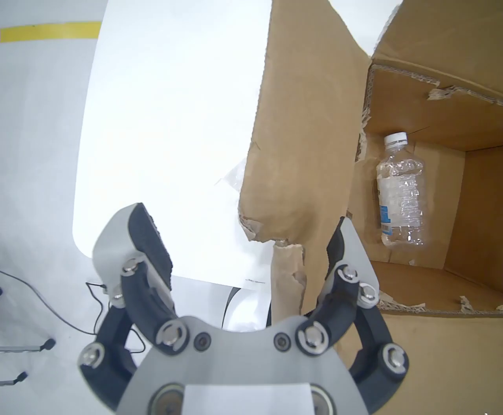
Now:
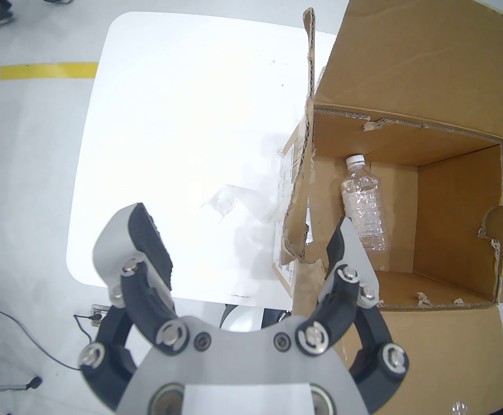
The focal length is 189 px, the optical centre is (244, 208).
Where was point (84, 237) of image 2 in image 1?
[89, 210]
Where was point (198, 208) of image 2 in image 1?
[212, 184]
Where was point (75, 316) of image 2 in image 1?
[87, 283]
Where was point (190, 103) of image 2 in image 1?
[207, 59]
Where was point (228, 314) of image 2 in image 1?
[236, 292]
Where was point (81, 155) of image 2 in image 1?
[84, 119]
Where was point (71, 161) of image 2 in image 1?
[79, 129]
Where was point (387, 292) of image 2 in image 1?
[424, 293]
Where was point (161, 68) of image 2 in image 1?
[175, 16]
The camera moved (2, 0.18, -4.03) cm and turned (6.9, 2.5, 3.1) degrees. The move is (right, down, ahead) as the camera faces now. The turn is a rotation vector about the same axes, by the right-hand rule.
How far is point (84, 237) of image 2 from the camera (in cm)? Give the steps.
In image 1: (89, 210)
Lens distortion: too large to triangulate
Depth ≈ 36.3 cm
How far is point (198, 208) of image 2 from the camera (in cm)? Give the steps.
In image 1: (212, 184)
Lens distortion: small
Without the rotation = (212, 184) rotated by (-6.9, -2.5, -3.1) degrees = (203, 209)
Shift in x = 203 - 198 = 5 px, too small to triangulate
Depth ≈ 37.0 cm
